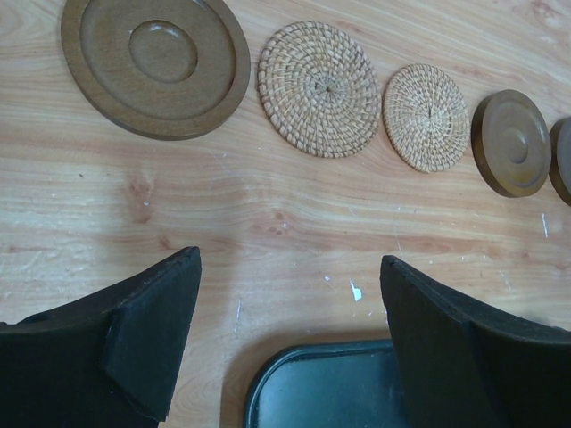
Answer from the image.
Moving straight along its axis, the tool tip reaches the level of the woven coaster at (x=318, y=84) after 16.4cm.
